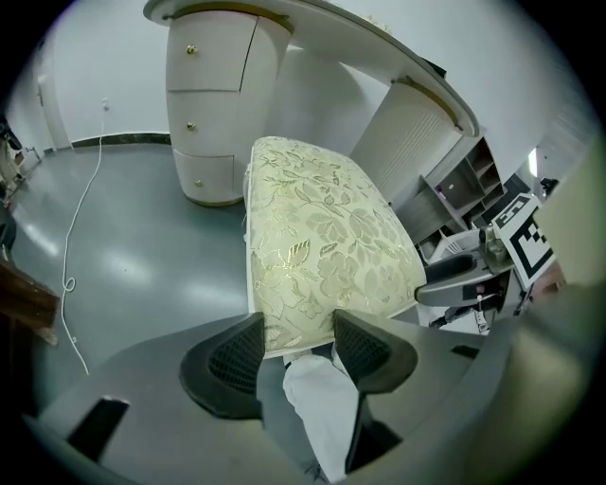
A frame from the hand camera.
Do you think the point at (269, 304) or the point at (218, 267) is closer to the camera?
The point at (269, 304)
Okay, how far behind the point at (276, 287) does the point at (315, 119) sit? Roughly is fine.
Roughly 60 cm
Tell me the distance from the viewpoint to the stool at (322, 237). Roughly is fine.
Roughly 12 cm
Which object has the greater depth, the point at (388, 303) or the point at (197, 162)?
The point at (197, 162)
